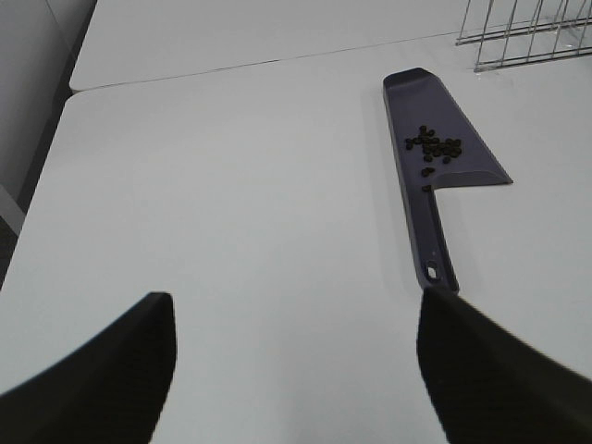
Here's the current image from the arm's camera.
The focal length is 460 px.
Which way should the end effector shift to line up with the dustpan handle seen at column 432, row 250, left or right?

right

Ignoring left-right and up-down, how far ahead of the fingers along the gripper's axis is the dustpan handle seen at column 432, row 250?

27.1 cm

